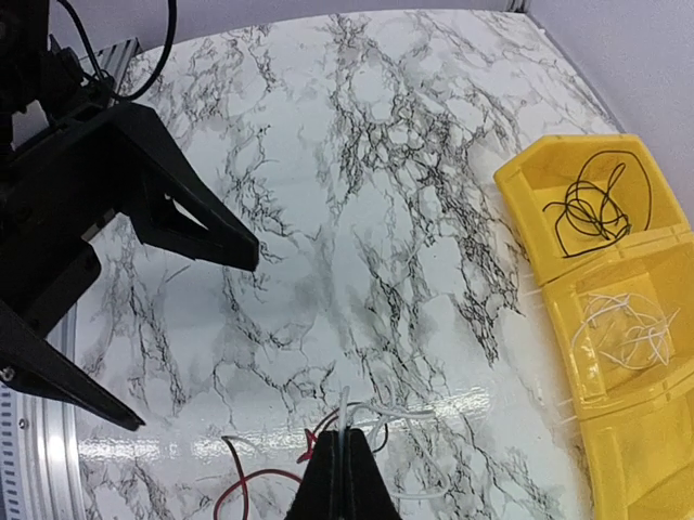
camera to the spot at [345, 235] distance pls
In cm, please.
About 34.3 centimeters from the camera.
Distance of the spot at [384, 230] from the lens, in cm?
The spot at [384, 230] sits about 34.4 centimeters away.
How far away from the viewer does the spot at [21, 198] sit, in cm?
Estimated at 9.5 centimeters.
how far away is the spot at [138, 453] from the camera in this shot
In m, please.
Somewhere near 0.260 meters.
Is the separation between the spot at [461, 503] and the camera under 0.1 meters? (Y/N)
N
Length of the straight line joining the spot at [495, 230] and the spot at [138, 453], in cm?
Approximately 38.8 centimeters.
